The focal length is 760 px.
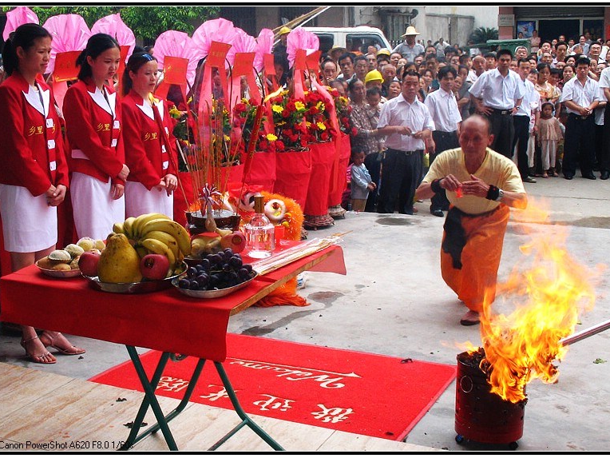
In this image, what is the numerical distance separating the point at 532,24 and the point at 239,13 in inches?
197

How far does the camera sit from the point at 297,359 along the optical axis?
401cm

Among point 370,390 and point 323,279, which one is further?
point 323,279

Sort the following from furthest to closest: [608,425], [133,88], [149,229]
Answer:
1. [133,88]
2. [608,425]
3. [149,229]

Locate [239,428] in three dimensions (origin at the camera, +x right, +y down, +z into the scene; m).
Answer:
(-0.25, 0.77, 2.93)

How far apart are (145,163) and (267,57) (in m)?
2.30

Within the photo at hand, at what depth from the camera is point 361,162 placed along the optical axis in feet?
25.6

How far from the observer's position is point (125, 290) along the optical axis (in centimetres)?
247

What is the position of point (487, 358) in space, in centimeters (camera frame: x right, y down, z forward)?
(69, 49, 287)

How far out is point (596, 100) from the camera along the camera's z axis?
1011 centimetres

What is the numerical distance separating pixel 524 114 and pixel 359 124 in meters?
2.68

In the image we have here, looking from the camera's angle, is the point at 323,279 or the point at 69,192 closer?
the point at 69,192

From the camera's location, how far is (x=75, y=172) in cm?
419

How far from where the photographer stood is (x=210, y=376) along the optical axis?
145 inches

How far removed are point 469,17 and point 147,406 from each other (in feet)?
39.2

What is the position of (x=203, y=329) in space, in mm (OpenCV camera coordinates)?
(-320, 317, 2383)

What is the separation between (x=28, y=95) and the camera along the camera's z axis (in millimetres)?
3699

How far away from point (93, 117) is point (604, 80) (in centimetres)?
803

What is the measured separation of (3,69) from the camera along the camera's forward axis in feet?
13.3

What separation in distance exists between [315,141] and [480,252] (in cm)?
264

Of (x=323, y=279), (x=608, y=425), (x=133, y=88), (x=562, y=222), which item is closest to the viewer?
(x=608, y=425)

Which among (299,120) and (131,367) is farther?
(299,120)

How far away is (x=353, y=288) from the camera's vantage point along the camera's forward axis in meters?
5.42
